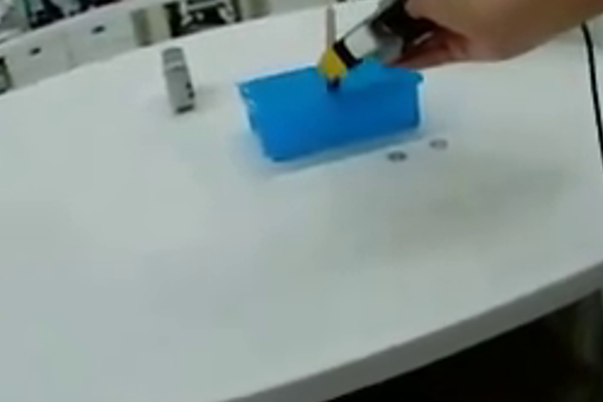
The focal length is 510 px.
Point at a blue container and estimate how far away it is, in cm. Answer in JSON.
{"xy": [296, 115], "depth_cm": 45.7}
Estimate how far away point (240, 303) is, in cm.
31.1
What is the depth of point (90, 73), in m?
1.028
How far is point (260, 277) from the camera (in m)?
0.332
